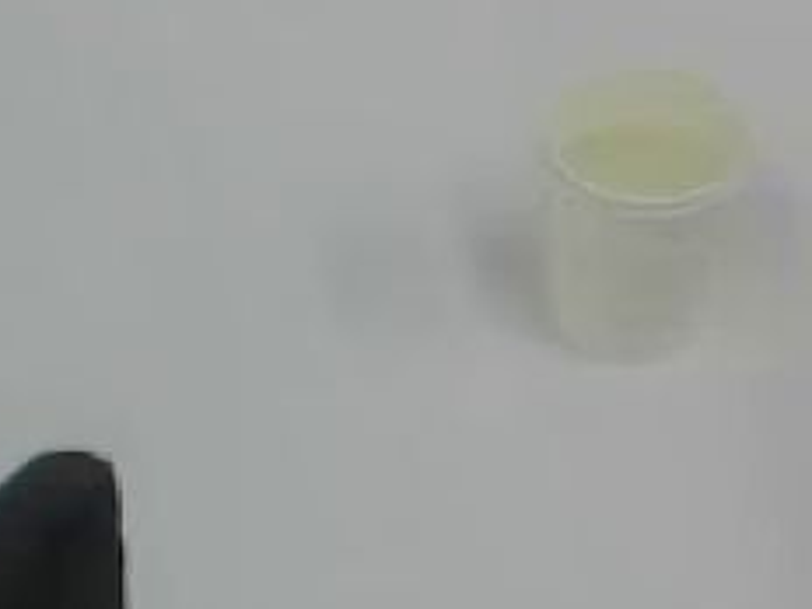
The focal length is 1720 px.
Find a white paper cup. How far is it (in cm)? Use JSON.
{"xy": [649, 145], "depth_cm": 56.4}
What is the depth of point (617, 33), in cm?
74.8
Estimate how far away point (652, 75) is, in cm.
58.4
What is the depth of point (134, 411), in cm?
56.0
